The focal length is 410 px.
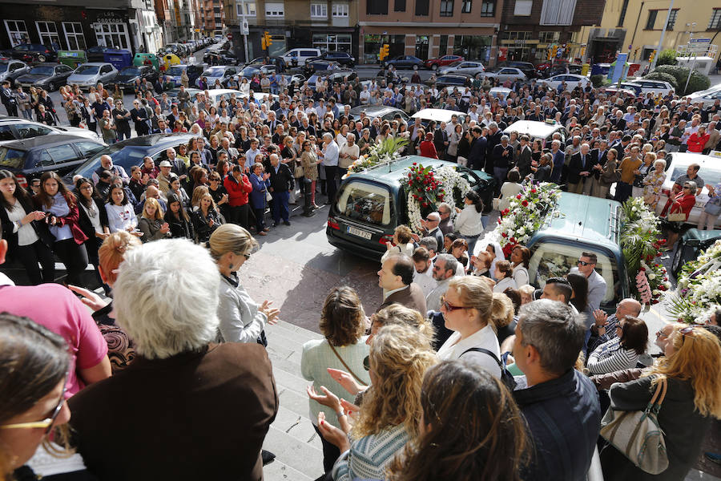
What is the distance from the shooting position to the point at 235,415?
65.2 inches

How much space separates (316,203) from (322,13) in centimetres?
3818

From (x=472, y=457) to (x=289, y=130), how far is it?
35.9ft

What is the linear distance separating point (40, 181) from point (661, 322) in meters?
9.53

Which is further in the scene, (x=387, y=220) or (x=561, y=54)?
(x=561, y=54)

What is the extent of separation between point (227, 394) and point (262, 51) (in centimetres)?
4806

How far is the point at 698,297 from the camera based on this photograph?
179 inches

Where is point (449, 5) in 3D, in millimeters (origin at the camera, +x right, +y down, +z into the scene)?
(8681, -22852, 40188)

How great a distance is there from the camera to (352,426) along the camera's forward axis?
2223 mm

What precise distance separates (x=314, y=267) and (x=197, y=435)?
627 cm

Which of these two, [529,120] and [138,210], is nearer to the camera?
[138,210]

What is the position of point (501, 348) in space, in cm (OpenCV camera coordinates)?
(118, 90, 346)

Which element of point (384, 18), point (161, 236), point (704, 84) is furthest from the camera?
point (384, 18)

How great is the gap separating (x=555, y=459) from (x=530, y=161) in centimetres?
1010

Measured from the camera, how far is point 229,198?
8.20m

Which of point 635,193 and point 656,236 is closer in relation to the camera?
point 656,236

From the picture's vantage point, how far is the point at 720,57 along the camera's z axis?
41.2 metres

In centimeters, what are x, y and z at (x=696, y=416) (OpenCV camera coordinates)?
(211, 110, 259)

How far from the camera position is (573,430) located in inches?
75.0

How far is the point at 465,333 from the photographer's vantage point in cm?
291

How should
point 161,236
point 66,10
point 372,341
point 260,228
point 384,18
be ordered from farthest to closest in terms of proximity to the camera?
point 384,18 > point 66,10 > point 260,228 > point 161,236 > point 372,341

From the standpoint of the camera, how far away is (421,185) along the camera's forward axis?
7383 millimetres

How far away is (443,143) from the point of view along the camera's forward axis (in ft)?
41.0
